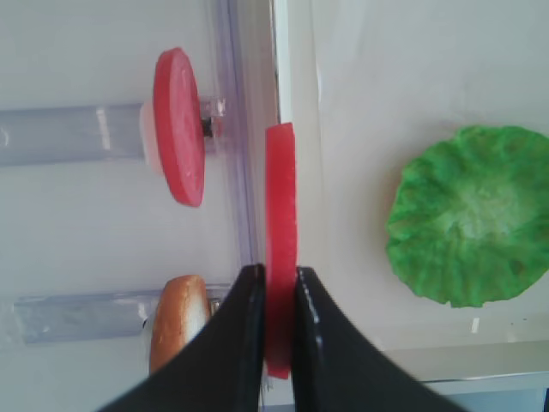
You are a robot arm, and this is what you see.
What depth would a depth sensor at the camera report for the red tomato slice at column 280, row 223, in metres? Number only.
0.103

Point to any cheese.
No cheese visible.

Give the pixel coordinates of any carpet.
Not in this picture.

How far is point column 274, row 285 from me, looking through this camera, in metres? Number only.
0.101

